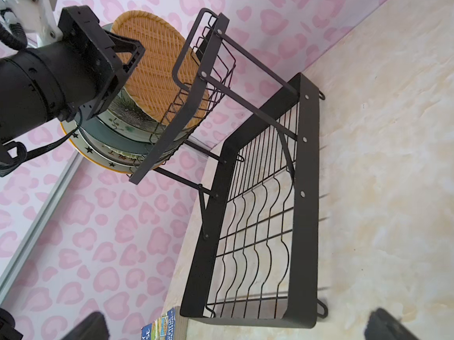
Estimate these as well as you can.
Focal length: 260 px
The end effector points straight at the orange woven-look plate at pixel (151,86) after shifting twelve centimetres to the left and two centimetres up.
In the pointing direction, the distance still to close between the jaws and the orange woven-look plate at pixel (151,86) is thirty-six centimetres.
